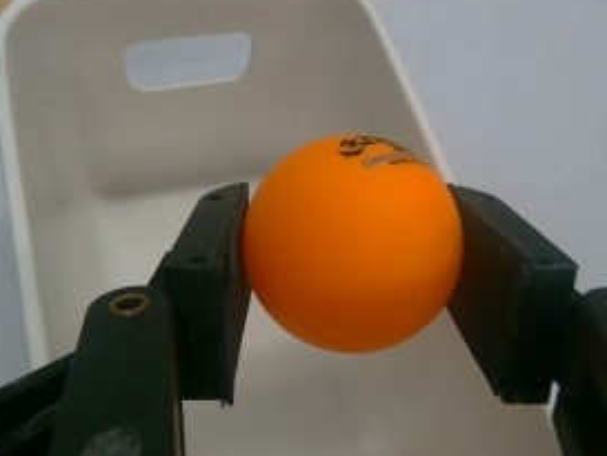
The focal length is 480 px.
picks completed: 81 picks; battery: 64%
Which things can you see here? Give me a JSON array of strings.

["orange ball", "black gripper jaws", "white container"]

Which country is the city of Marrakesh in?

Morocco

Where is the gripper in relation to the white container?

The gripper is above the white container.

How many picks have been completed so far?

81 picks have been completed so far.

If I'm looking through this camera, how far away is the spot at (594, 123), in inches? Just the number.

10.7

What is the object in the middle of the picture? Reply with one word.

Ball

